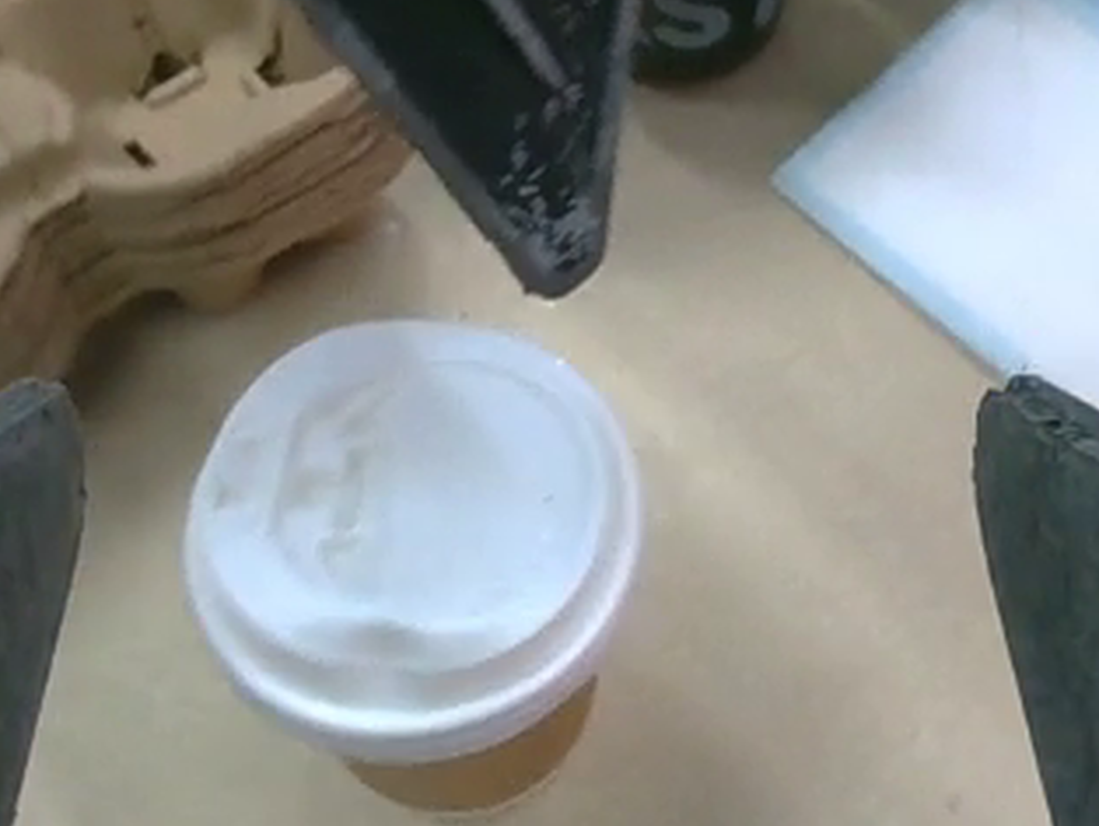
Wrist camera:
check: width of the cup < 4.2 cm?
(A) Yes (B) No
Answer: (B)
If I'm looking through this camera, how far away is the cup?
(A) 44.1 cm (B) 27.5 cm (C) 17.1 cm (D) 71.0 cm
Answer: (B)
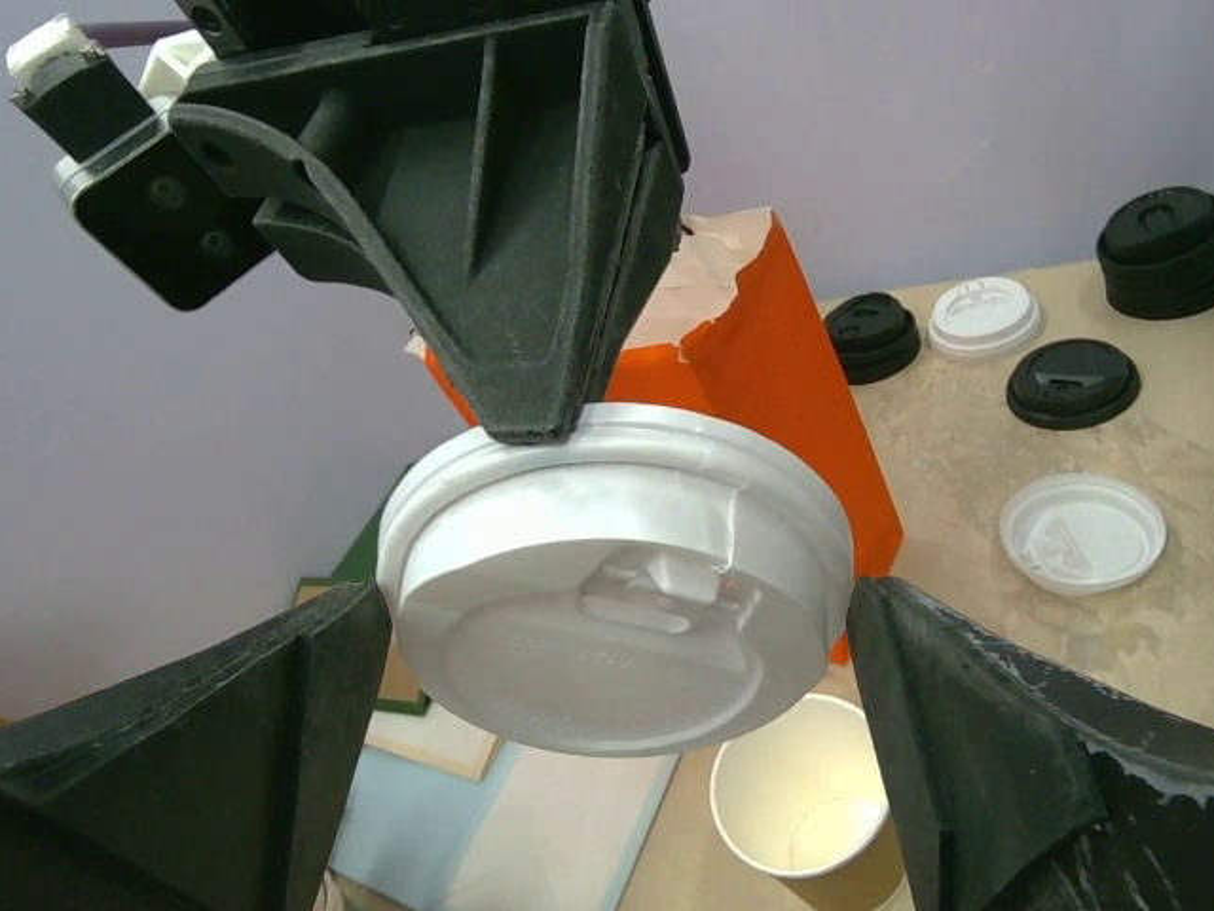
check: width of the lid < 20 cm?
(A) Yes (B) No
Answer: (A)
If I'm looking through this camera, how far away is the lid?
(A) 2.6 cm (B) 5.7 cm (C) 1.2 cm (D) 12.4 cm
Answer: (D)
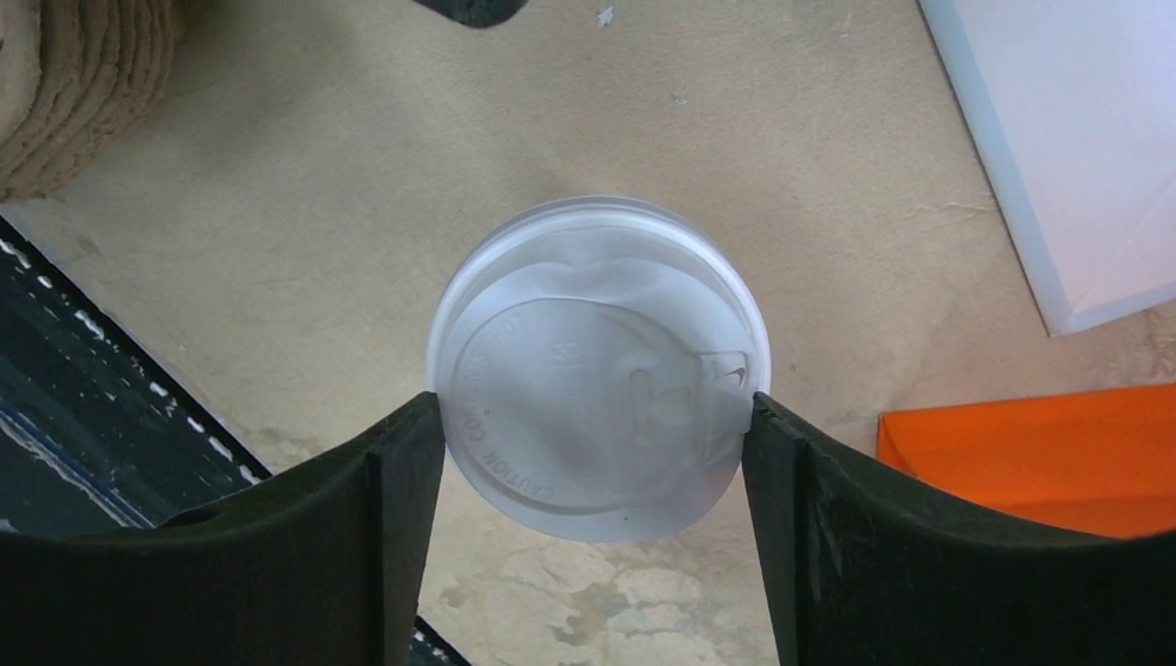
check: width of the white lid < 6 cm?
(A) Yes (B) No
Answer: (B)
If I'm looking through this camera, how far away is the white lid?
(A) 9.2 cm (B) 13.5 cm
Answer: (B)
